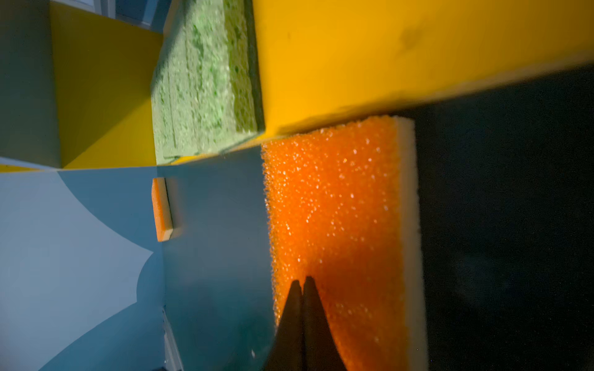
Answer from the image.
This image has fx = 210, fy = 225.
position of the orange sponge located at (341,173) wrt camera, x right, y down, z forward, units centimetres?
(1.6, 0.1, 7.8)
